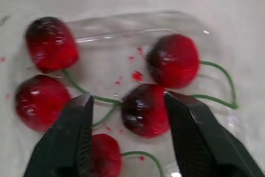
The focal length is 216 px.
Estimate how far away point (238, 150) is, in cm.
6.0
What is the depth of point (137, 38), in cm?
13.8
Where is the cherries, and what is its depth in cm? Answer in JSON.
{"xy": [143, 111], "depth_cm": 11.8}
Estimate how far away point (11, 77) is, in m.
0.136
